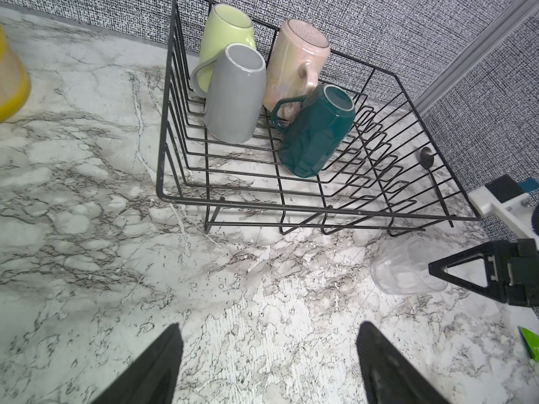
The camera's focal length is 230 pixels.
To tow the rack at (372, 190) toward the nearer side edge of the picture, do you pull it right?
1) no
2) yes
2
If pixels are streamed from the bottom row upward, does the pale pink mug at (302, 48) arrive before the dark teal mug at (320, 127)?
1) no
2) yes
1
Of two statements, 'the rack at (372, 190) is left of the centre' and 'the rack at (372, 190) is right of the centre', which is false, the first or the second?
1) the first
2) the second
1
